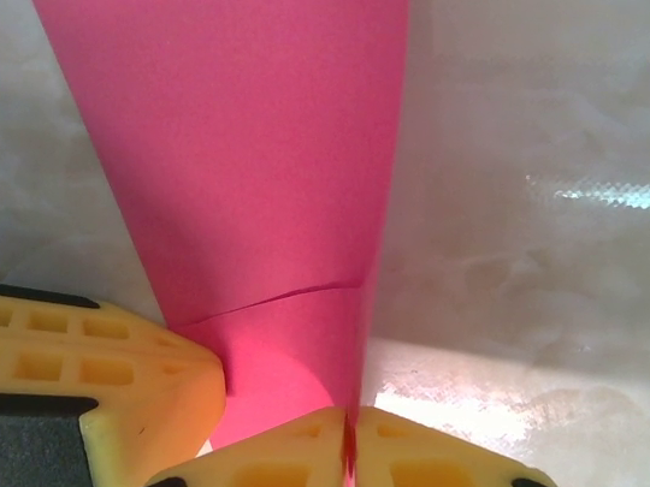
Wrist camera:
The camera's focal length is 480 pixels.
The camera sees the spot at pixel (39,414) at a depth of 3.1 inches.
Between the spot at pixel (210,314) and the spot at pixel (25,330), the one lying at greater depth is the spot at pixel (210,314).
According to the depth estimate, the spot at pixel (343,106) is 4.0 inches from the camera.
